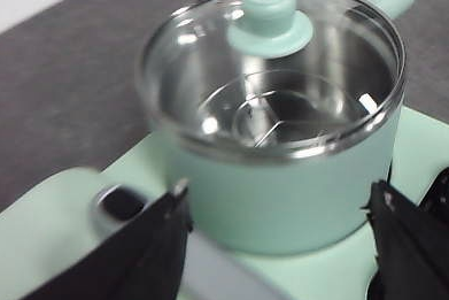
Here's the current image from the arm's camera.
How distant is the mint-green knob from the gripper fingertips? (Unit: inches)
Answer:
Around 6.8 inches.
